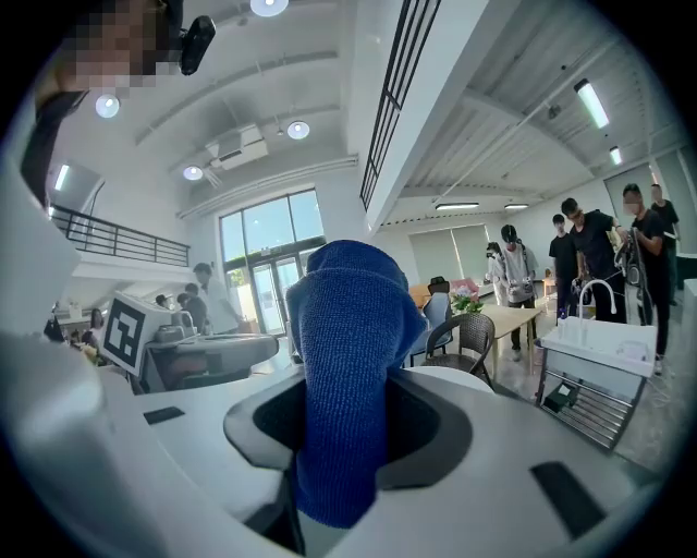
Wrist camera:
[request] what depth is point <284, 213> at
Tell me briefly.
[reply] Its depth is about 4.79 metres.
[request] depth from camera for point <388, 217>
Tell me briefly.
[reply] Looks like 4.01 metres.
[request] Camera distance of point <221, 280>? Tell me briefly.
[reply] It's 4.42 metres away.
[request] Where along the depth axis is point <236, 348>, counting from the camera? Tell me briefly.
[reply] Roughly 0.13 metres.
